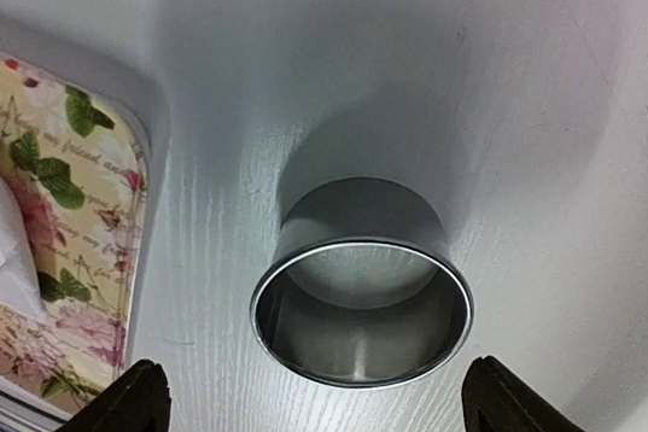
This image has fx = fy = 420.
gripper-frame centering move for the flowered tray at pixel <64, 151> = left by 9.0 centimeters; up by 3.9 centimeters
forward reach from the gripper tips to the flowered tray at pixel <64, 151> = 5.4 centimeters
